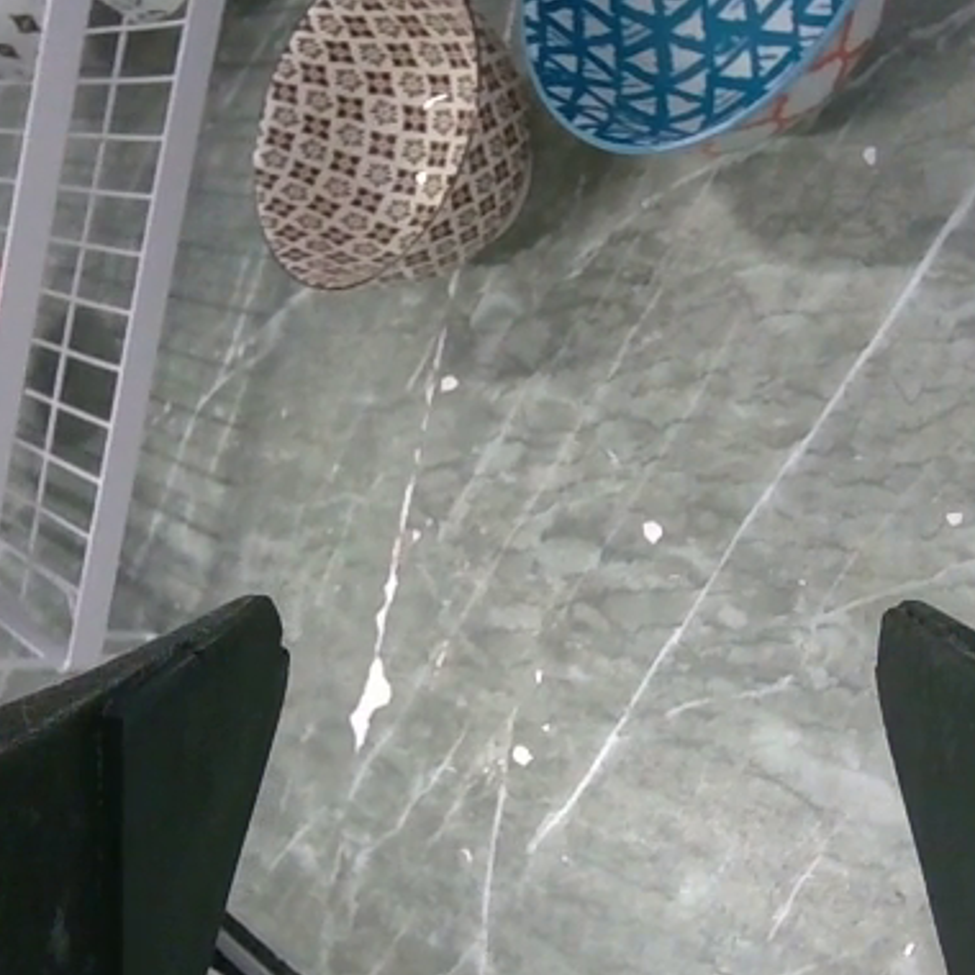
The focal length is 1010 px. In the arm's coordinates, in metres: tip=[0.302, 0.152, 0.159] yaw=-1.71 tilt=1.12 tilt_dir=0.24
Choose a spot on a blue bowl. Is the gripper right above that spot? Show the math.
Blue bowl: pixel (676, 8)
Spot straight below the gripper: (951, 608)
Error right in the image ≈ -0.074 m
Error up in the image ≈ 0.187 m
Image right, in the arm's axes = (cos(yaw), sin(yaw)) = (cos(-1.71), sin(-1.71)) = (-0.139, -0.990)
Image up, in the arm's axes = (-sin(yaw), cos(yaw)) = (0.990, -0.139)
Move = error right × image right + error up × image up = -0.074 × (-0.139, -0.990) + 0.187 × (0.990, -0.139) = (0.195, 0.047) m
Target = tip + move = (0.302, 0.152) + (0.195, 0.047) = (0.497, 0.199) m
Length of the move = √(0.195² + 0.047²) = 0.201 m
Lined up (within 0.02 m)? 0.201 ≥ 0.02, so no
